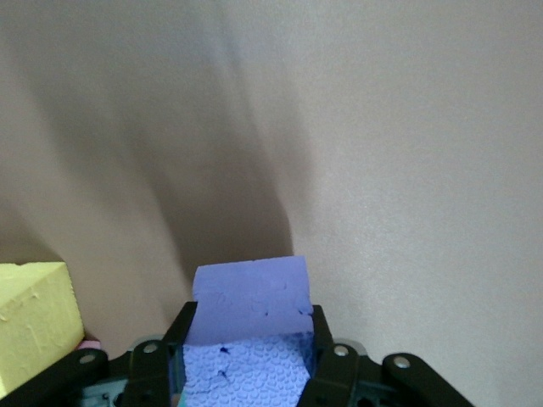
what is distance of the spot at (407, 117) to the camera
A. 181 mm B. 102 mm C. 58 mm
A. 181 mm
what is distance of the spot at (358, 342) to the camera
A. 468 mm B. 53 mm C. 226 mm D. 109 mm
C. 226 mm
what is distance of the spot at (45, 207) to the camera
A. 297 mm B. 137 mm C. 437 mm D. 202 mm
D. 202 mm
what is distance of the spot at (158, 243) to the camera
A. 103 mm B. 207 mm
B. 207 mm
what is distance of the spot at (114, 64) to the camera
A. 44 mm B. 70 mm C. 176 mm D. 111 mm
C. 176 mm
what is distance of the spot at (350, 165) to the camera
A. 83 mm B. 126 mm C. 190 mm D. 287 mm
C. 190 mm
